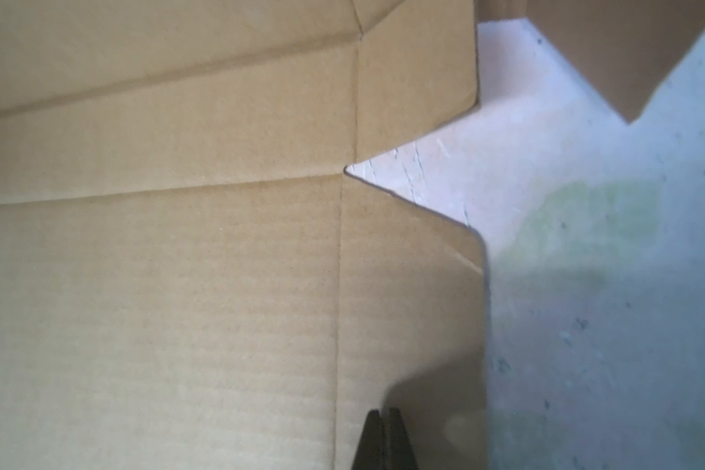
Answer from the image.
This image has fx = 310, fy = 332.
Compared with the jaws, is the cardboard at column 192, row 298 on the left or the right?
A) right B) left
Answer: B)
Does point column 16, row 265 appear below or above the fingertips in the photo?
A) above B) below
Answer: A)
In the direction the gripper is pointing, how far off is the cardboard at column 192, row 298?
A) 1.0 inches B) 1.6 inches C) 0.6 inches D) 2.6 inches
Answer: B)
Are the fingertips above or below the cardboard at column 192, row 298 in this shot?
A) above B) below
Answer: B)
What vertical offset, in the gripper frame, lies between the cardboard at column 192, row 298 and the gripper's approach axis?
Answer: Up 0.6 inches
